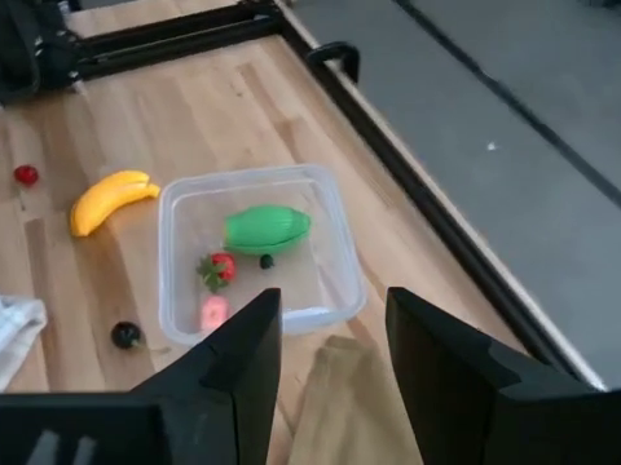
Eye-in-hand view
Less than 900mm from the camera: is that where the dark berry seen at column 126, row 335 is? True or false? true
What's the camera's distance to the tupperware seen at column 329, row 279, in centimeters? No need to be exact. It's 43cm away.
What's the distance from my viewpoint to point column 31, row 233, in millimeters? 439mm.
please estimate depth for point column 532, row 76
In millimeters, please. Somewhere near 2072mm.
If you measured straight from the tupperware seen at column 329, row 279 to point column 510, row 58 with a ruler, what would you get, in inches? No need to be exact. My estimate is 86in.
